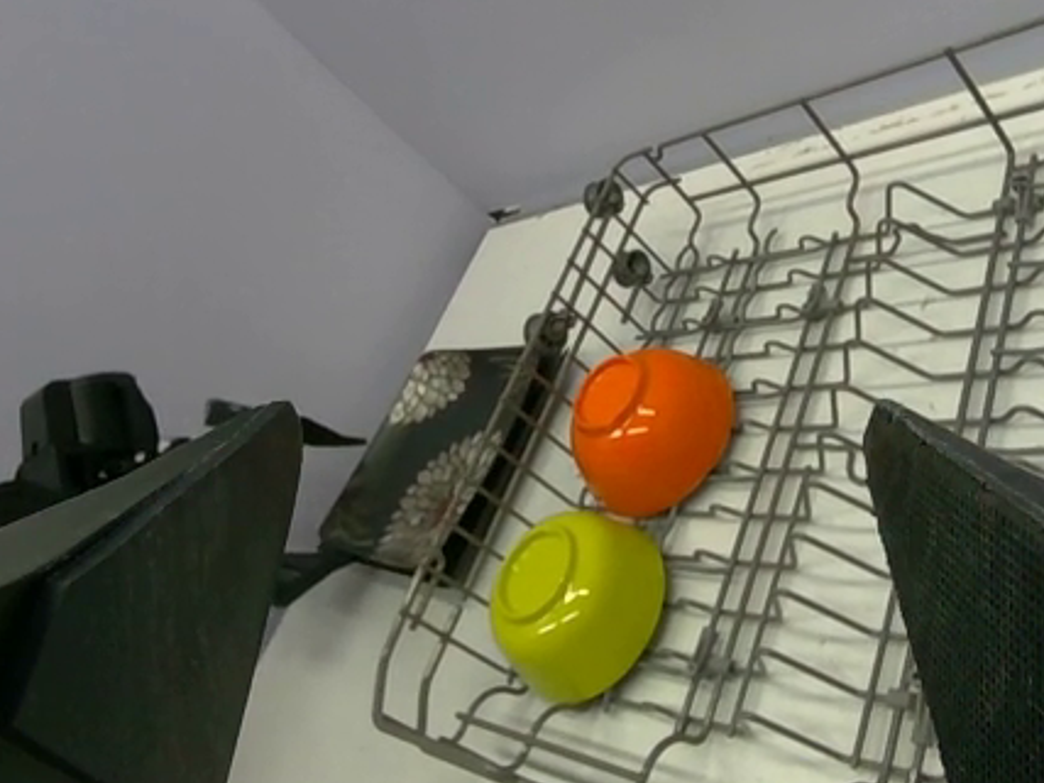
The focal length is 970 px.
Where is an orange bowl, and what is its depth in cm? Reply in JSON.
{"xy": [654, 407], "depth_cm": 58.1}
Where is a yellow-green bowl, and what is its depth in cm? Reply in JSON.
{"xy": [583, 583], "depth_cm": 52.7}
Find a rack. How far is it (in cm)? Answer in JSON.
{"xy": [903, 233], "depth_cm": 60.7}
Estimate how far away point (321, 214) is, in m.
0.971
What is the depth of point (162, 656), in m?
0.102
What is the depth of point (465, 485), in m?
0.720
